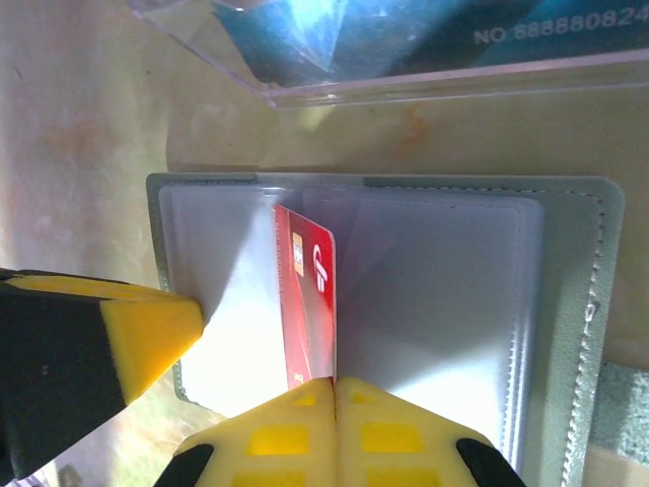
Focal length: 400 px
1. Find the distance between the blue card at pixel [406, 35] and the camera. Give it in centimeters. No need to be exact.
8 centimeters.
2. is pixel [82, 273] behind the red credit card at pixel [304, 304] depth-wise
Yep.
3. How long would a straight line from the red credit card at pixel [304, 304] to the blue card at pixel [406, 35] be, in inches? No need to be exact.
3 inches.
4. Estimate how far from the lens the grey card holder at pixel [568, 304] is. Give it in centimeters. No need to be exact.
9 centimeters.
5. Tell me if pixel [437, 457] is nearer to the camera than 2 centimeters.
Nope.
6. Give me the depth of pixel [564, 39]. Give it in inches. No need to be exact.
3 inches.
